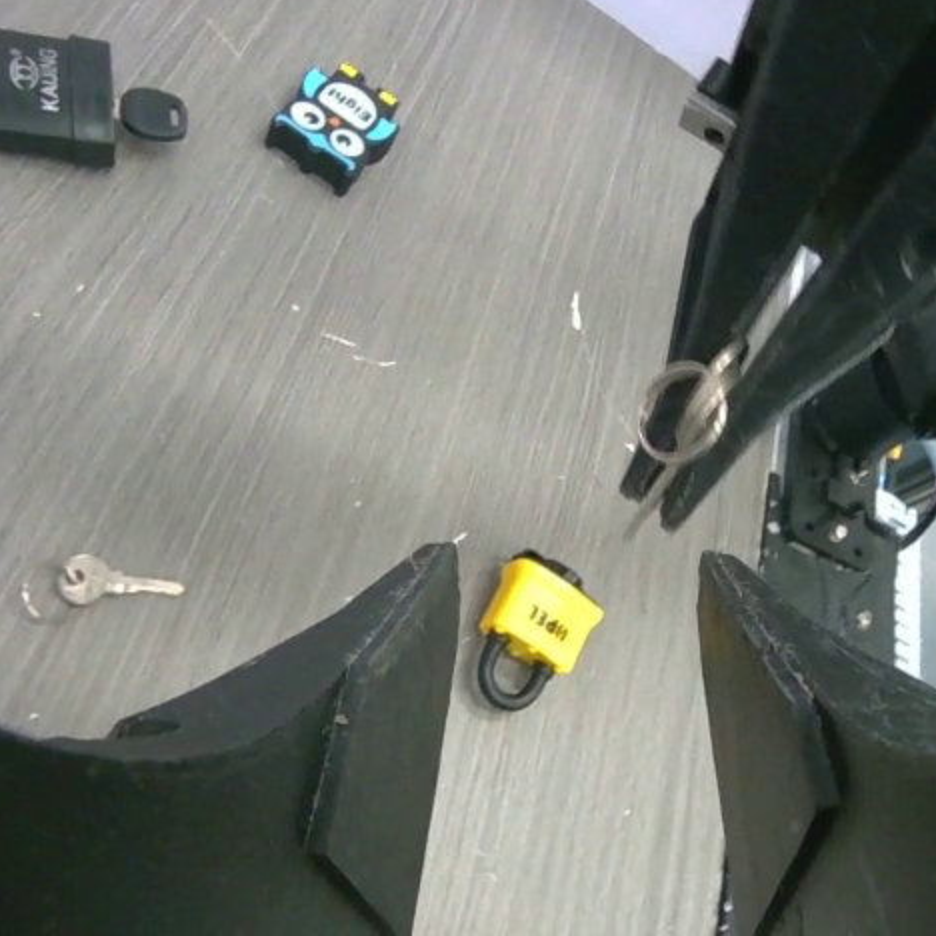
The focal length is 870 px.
(1) Would a gripper moving from the small silver key near (87, 581) to the yellow padlock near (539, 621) need to go leftward in the frame?
Solution: No
(2) Would the left-right distance between the yellow padlock and the small silver key near (87, 581) start shrinking if the yellow padlock rolled toward the right of the picture?
Solution: No
